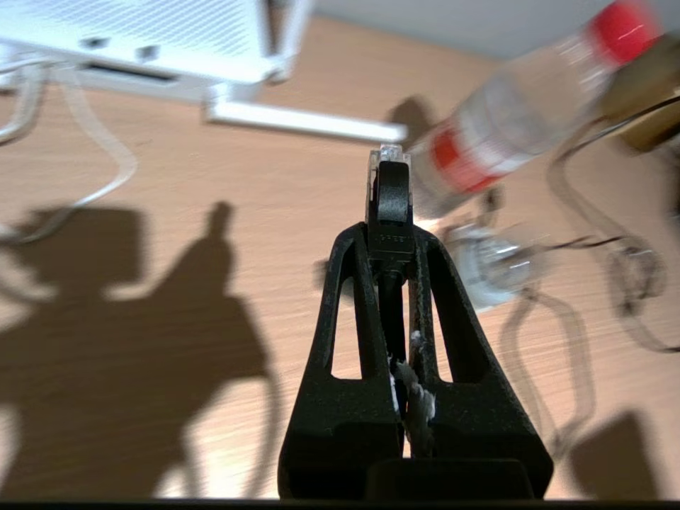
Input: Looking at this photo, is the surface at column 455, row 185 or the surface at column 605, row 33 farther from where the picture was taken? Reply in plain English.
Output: Between the surface at column 455, row 185 and the surface at column 605, row 33, the one lying at greater depth is the surface at column 455, row 185.
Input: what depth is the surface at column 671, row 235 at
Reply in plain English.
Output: The surface at column 671, row 235 appears at a camera distance of 57.0 centimetres.
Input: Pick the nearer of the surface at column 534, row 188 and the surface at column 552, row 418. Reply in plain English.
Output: Looking at the surface at column 534, row 188 and the surface at column 552, row 418, the camera sits closer to the surface at column 552, row 418.
